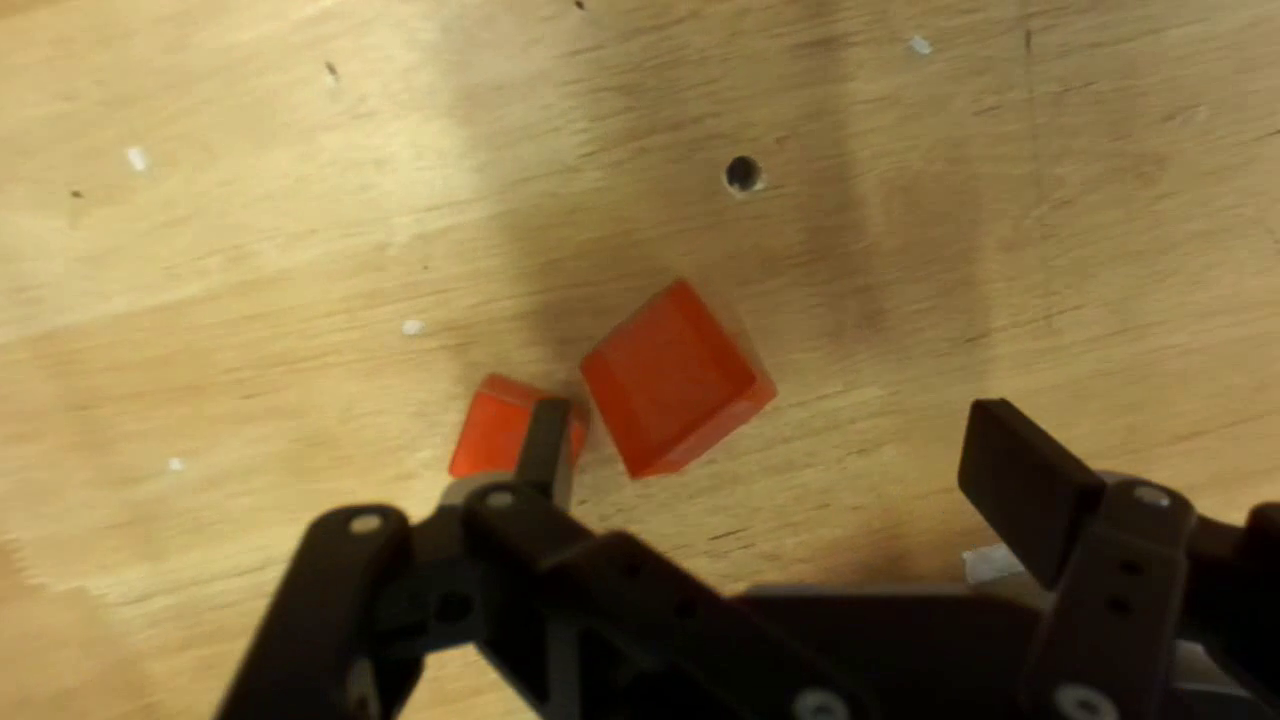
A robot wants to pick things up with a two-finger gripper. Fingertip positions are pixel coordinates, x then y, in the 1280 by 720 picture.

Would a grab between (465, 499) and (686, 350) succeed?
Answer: No

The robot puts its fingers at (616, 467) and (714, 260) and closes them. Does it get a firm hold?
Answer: Yes

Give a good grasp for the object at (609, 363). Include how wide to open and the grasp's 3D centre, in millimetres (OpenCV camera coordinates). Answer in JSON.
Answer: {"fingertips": [[603, 295], [738, 453]], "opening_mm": 61, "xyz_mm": [8, 4, 207]}

